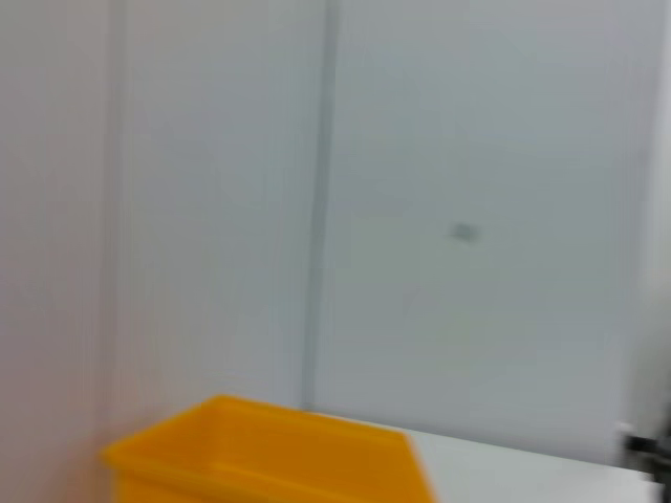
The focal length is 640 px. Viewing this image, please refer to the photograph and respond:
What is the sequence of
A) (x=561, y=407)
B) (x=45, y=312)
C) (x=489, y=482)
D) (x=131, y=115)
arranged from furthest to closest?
(x=561, y=407)
(x=489, y=482)
(x=131, y=115)
(x=45, y=312)

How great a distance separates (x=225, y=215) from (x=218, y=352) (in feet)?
0.480

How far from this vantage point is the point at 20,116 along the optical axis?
1.356 feet

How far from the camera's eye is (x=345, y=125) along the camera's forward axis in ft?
2.717

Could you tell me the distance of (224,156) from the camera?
647 millimetres

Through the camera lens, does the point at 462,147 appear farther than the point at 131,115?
Yes

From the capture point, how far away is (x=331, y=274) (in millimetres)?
854

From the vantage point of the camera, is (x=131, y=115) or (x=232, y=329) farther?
(x=232, y=329)

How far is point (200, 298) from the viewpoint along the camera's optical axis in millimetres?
636

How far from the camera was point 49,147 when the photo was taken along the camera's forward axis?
43.9 centimetres

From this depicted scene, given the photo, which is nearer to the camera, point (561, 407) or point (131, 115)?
point (131, 115)

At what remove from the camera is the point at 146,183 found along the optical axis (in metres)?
0.537

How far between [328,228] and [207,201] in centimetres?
25.4

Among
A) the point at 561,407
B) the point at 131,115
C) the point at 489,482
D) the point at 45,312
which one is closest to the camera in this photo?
the point at 45,312

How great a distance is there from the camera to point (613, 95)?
72.2 centimetres

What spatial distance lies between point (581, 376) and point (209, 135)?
0.511 metres

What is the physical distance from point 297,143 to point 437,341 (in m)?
0.308

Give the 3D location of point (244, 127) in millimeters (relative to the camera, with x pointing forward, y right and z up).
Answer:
(674, -87, 134)

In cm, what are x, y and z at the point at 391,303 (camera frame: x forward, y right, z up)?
(83.1, 8.3, -6.4)

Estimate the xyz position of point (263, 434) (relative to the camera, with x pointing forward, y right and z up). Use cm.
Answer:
(54.4, -5.4, -15.3)

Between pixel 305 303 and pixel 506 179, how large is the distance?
0.309 metres

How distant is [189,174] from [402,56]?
344mm

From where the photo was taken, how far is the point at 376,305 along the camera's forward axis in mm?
838
